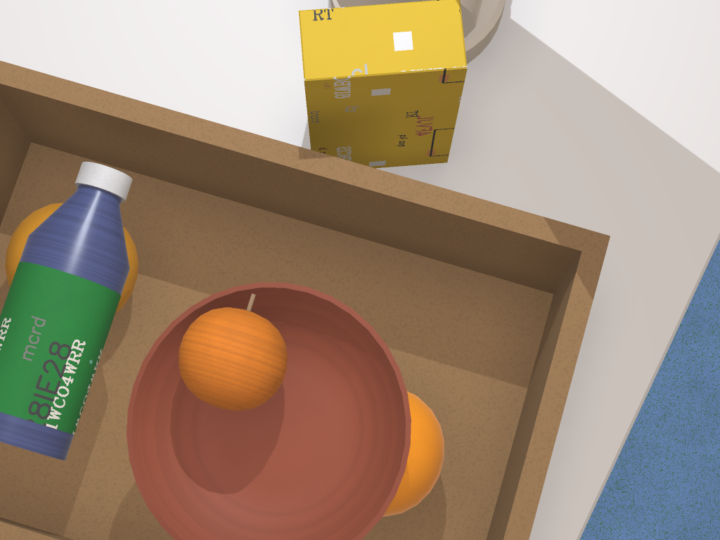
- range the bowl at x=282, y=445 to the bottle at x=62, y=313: 14.6 centimetres
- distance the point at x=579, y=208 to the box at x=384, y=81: 21.0 centimetres
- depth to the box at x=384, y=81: 78.0 centimetres
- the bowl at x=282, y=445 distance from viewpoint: 81.8 centimetres
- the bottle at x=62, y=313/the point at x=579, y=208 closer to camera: The bottle at x=62, y=313
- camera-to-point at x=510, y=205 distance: 93.3 centimetres
